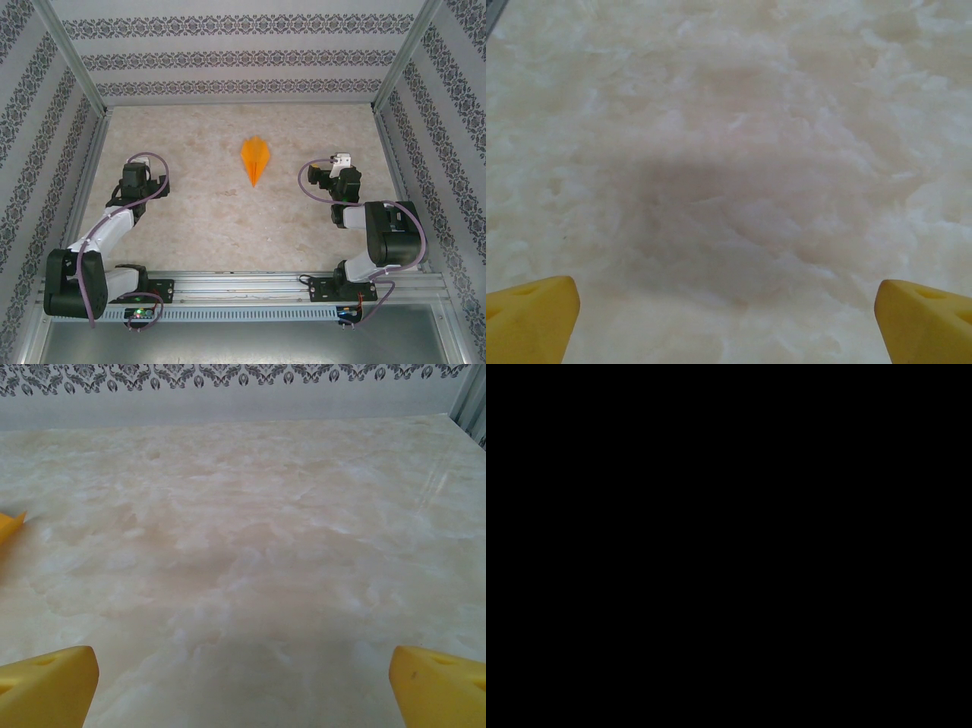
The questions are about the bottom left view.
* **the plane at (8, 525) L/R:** left
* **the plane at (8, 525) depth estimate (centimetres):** 25.2
